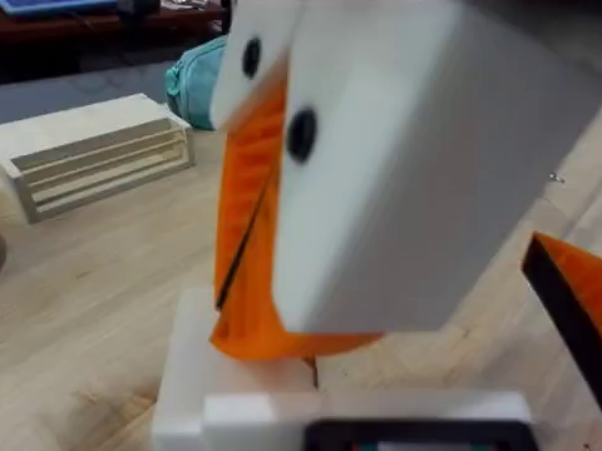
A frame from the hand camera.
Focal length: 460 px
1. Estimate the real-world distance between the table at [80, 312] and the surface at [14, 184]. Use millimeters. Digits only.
147
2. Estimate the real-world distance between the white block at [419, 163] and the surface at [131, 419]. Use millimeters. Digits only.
280
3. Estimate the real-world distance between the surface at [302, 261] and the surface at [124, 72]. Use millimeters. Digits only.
1512
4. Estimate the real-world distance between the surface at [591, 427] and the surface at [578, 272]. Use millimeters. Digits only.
266
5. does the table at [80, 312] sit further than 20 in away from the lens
No
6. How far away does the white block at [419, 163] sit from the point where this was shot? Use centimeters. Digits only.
8.9
